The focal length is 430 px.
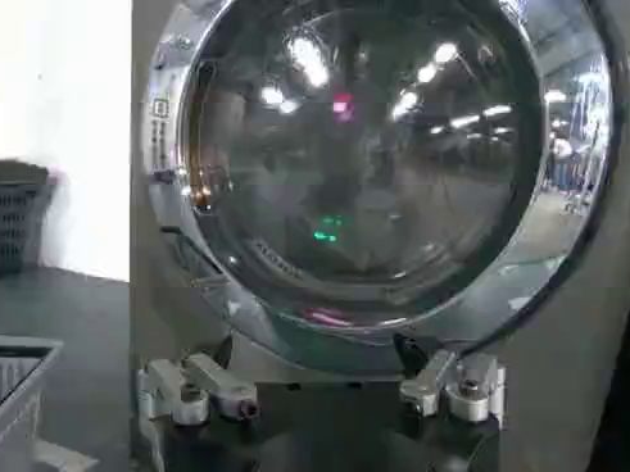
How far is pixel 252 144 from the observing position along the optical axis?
1.847ft

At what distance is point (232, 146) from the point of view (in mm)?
565

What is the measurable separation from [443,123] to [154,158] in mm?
368

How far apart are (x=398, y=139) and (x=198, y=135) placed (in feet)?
0.844

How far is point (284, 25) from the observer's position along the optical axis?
1.738 feet

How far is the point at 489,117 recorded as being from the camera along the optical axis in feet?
1.706

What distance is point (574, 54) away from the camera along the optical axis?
0.471 metres

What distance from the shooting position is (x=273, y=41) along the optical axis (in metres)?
0.536

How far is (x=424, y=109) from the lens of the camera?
52.6 cm

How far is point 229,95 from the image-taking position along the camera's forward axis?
1.816 ft

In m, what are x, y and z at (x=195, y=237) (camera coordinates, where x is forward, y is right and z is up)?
(0.551, -0.157, -0.003)

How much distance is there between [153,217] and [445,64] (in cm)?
41.9

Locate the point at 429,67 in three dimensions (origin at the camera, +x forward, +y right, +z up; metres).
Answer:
(0.519, 0.136, 0.202)

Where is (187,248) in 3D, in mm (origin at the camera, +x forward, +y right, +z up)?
(553, -168, -16)

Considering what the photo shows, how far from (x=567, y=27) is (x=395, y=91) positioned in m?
0.188

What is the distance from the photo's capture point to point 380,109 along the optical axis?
531mm
